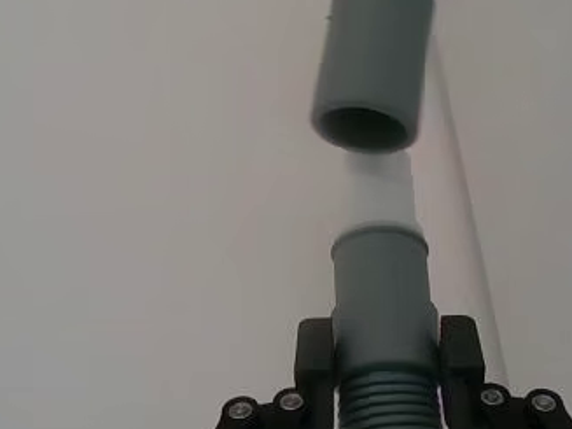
> Which one's further back, the spot at column 348, row 263 or the spot at column 112, row 48?
spot at column 112, row 48
> Which one's further back, the spot at column 76, row 370 or the spot at column 53, row 44?
spot at column 53, row 44
> Looking at this photo, what's the depth of the spot at column 291, row 91 (centimetres)? Leave out the unit.
46.6
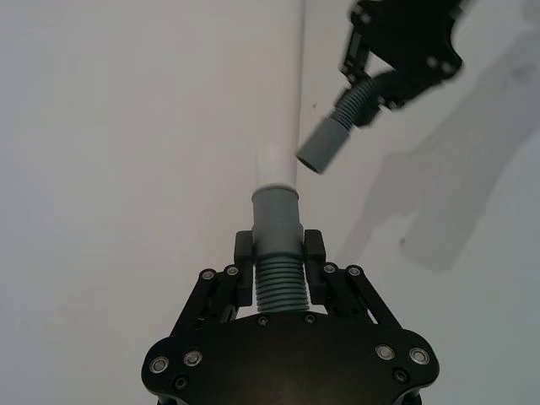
> Which one's further back, the spot at column 499, row 272 or the spot at column 15, row 230?
spot at column 15, row 230
> Which one's further back, the spot at column 398, row 369 or the spot at column 17, row 280?
spot at column 17, row 280
> Looking at this photo, what's the depth of the spot at column 41, row 146 (centimetres)? Leave out the unit.
38.6
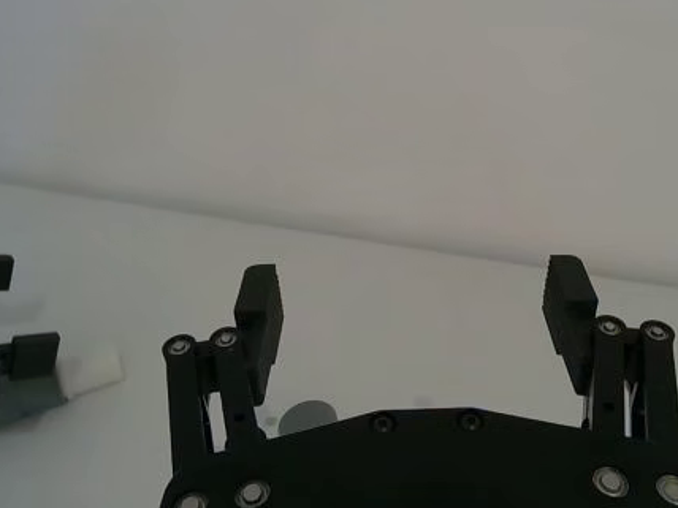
> Which one's further back, the spot at column 133, row 138 or the spot at column 11, row 434?
spot at column 133, row 138
> Which one's further back, the spot at column 667, row 265 or the spot at column 79, row 428?
spot at column 667, row 265
> Looking at this photo, what's the depth of the spot at column 331, row 15 (centimetres)? Leave out the unit.
38.4
